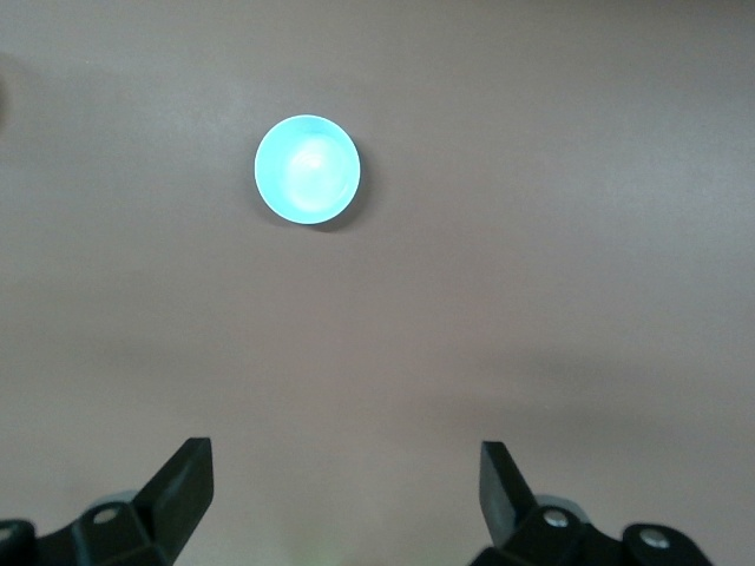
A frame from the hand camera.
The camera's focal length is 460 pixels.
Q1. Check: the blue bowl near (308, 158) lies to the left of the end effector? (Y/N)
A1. Y

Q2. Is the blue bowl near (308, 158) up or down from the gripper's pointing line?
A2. Move up.

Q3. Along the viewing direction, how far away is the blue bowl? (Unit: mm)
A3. I'd say 544 mm.

